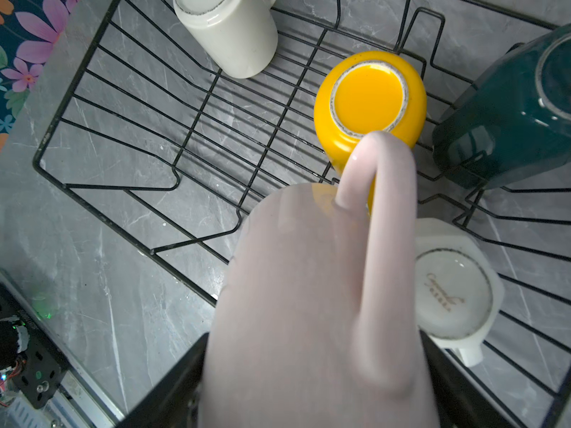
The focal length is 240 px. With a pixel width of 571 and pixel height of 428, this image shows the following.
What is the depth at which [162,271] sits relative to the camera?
1.146 feet

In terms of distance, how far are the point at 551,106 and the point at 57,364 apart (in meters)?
0.59

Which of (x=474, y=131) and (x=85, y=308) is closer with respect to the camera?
(x=474, y=131)

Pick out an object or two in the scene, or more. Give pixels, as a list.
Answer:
- glossy pale pink mug (304, 296)

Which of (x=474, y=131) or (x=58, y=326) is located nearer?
(x=474, y=131)

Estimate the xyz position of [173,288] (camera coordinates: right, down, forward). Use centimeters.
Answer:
(-14.9, 9.4, 34.3)

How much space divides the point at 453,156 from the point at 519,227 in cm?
11.6

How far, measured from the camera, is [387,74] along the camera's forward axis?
153 mm

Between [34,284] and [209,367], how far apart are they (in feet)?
1.67

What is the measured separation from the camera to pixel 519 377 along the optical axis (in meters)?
0.22

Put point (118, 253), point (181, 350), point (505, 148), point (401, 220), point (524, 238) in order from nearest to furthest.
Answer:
point (401, 220) < point (505, 148) < point (524, 238) < point (181, 350) < point (118, 253)

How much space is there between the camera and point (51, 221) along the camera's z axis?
0.42m

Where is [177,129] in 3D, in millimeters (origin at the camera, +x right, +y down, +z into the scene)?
(-152, -114, 356)

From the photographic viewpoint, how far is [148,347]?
34.8 cm

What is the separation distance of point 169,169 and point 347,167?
32.9 cm

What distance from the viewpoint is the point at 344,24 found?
0.956 ft

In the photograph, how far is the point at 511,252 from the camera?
22.4 cm

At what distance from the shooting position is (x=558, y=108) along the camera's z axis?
112 millimetres
